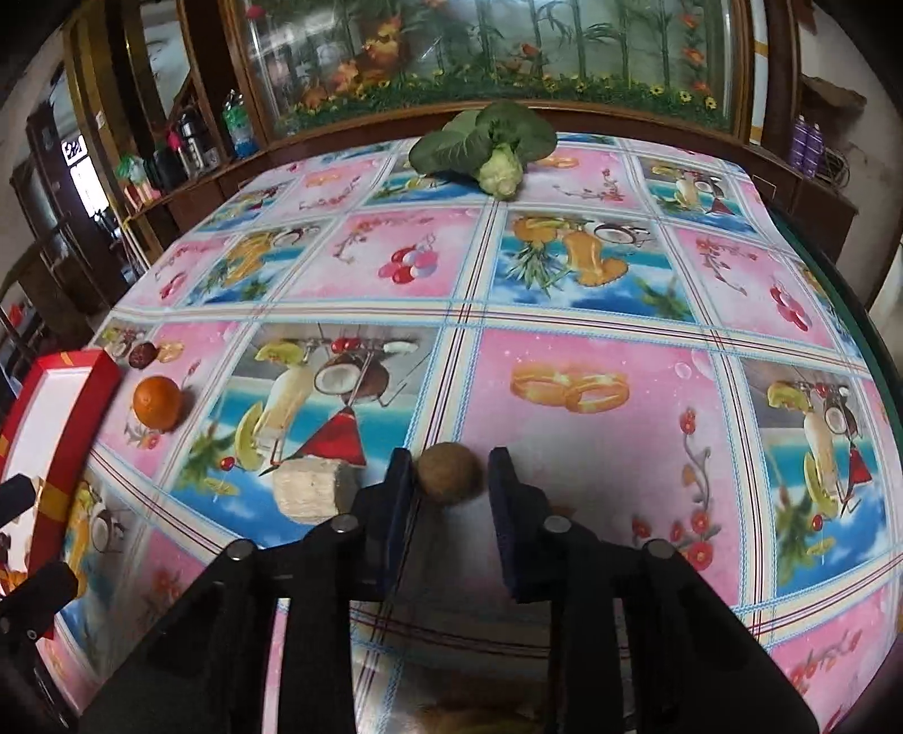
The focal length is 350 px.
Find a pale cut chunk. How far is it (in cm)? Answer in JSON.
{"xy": [311, 492], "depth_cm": 10.7}
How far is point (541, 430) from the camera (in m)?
0.137
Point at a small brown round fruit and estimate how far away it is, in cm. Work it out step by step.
Pixel: (449, 472)
Opposite edges: (419, 484), (481, 462)
Size in pixels = √((481 - 419)² + (484 - 462)²) = 66 px
True size ≈ 2.3 cm
Depth = focal length · true size / size in pixels = 350 · 2.3 / 66 = 12.2 cm
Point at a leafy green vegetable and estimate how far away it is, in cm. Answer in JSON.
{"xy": [491, 147], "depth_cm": 25.9}
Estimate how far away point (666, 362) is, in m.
0.148
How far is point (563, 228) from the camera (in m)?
0.237
